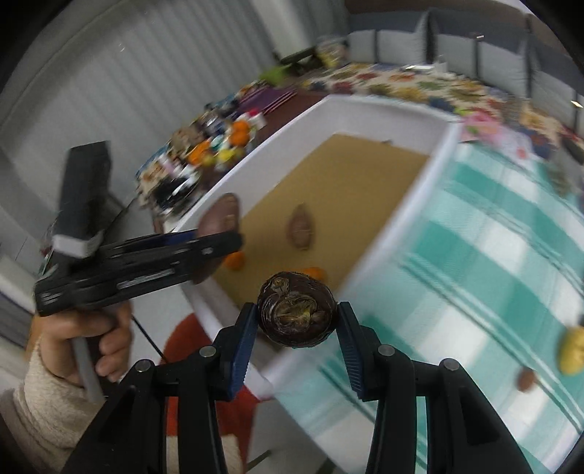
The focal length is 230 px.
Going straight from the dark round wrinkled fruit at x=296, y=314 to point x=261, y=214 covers 0.338m.
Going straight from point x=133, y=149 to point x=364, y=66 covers 2.543m.
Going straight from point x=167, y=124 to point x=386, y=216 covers 2.813m.
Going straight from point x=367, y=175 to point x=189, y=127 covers 1.123m.
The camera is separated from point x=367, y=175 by 0.385m.
